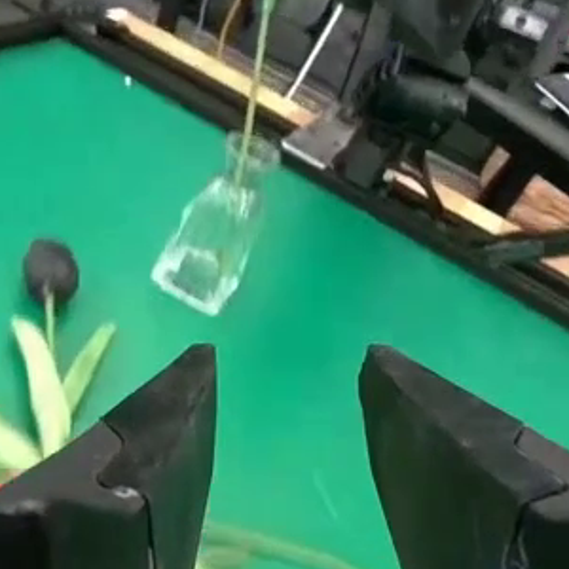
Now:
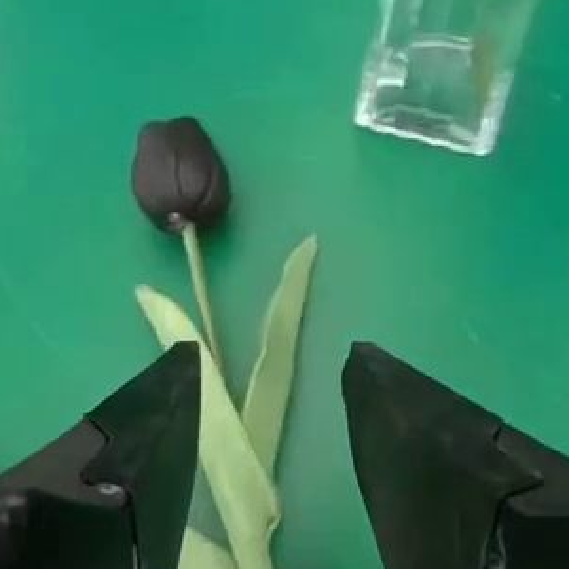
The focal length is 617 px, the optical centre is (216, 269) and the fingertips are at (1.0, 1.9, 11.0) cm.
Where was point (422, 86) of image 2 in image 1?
[188, 269]
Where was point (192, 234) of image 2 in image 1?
[51, 300]
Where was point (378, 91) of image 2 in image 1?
[166, 266]
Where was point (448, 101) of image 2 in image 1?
[200, 280]
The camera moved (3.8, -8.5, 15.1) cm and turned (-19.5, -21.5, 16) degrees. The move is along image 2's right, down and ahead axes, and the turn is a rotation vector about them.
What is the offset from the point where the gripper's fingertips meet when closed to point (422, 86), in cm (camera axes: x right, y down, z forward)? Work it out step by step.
In image 1: (188, 269)
Lens distortion: small
Corrected for the turn = (188, 269) rotated by (19.5, 21.5, -16) degrees = (401, 18)
Shift in y = 18 − 86 = -68 px
Pixels from centre = 18 − 269 = -251 px
Depth = (focal length × move down − pixels from centre × move ahead) ÷ shift = (617 × (-8.5) − (-251) × 15.1) ÷ (-68) = (-5244.5 − (-3790.1)) ÷ (-68) = -1454.4 ÷ (-68) = 21.4 cm
Right of the camera = (x − centre x) × depth ÷ focal length = (422 − 216) × 21.4 ÷ 617 = 7.1 cm
Down from the camera = (y − centre y) × depth ÷ focal length = (86 − 269) × 21.4 ÷ 617 = -6.3 cm
From the fingertips = (right, down, depth) − fingertips = (7.1, -6.3, 21.4) − (1.0, 1.9, 11.0) = (6.1, -8.2, 10.4) cm
Between the fingers? no
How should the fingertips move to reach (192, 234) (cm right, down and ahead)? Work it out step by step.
In image 1: (51, 300)
Lens distortion: small
Corrected for the turn = (51, 300) rotated by (19.5, 21.5, -16) degrees = (269, 100)
Shift in y = 100 − 234 = -134 px
Pixels from centre = 100 − 269 = -169 px
Depth = (focal length × move down − pixels from centre × move ahead) ÷ shift = (617 × (-8.5) − (-169) × 15.1) ÷ (-134) = (-5244.5 − (-2551.9)) ÷ (-134) = -2692.6 ÷ (-134) = 20.1 cm
Right of the camera = (x − centre x) × depth ÷ focal length = (192 − 216) × 20.1 ÷ 617 = -0.8 cm
Down from the camera = (y − centre y) × depth ÷ focal length = (234 − 269) × 20.1 ÷ 617 = -1.1 cm
From the fingertips = (right, down, depth) − fingertips = (-0.8, -1.1, 20.1) − (1.0, 1.9, 11.0) = (-1.8, -3.0, 9.1) cm
Between the fingers? no
